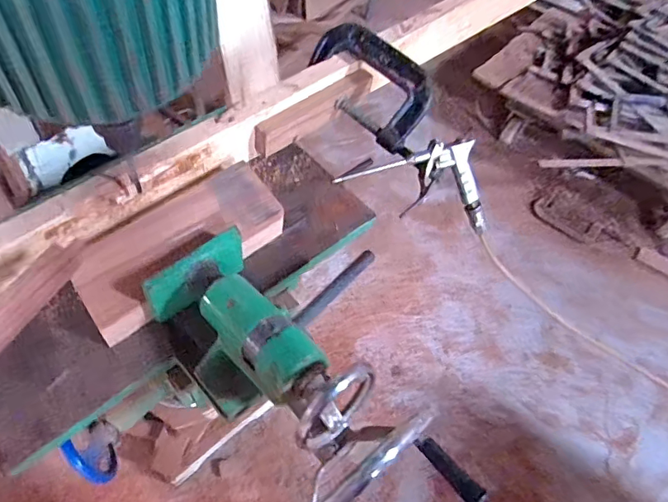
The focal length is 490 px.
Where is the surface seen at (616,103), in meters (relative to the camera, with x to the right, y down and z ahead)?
(0.922, -0.473, 1.809)

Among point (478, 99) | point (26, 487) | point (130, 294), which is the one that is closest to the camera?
point (130, 294)

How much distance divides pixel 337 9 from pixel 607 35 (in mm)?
1027

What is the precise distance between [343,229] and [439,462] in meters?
0.314

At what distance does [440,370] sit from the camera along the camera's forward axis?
4.874 ft

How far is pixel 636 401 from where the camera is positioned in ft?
4.984

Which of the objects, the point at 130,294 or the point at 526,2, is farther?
the point at 526,2

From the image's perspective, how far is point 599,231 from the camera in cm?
185.0

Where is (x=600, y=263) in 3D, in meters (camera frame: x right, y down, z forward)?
(0.911, 0.056, 1.813)

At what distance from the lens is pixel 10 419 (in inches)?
18.40

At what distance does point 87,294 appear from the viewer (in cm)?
50.0

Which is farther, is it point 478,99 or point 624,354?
point 478,99

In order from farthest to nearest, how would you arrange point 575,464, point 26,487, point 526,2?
point 575,464, point 26,487, point 526,2

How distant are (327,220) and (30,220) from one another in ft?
1.158

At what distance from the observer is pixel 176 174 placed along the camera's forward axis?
24.02 inches

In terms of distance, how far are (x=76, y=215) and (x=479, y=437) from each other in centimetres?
126.2

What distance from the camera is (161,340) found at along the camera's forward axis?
536 mm

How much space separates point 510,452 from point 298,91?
46.62 inches

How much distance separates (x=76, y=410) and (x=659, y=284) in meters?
1.901

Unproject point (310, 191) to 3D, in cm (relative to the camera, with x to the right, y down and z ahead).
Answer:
(-3.4, -7.9, 68.7)

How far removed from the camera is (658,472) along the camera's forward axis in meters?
1.420

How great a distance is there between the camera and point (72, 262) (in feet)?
1.453
